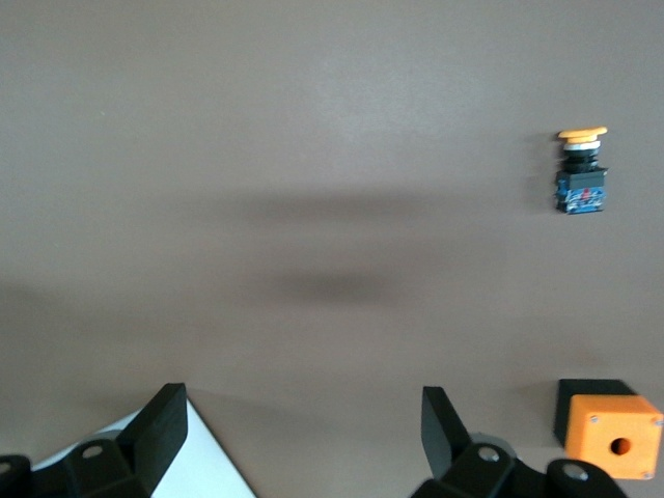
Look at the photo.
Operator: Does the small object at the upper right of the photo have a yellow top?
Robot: Yes, it does
Operator: The surface at (516,102) — depth? Use cm. Reply in plain English.
Robot: The camera's distance to the surface at (516,102) comes out to 39.2 cm.
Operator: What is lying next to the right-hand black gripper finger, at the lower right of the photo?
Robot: An orange and black box
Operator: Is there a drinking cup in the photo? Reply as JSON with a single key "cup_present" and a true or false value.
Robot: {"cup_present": false}
Operator: Between the surface at (162,282) and the surface at (590,145), which is at greater depth? Reply in plain English.
Robot: Between the surface at (162,282) and the surface at (590,145), the one lying at greater depth is the surface at (162,282).
Operator: From this vantage point, how far off is the surface at (52,432)? Use cm. Reply in plain English.
Robot: The camera sees the surface at (52,432) at a depth of 53.2 cm.
Operator: Along the viewing direction, how far away is the orange box at (613,441)? Use cm. Reply in plain English.
Robot: In this image, the depth of the orange box at (613,441) is roughly 41.9 cm.
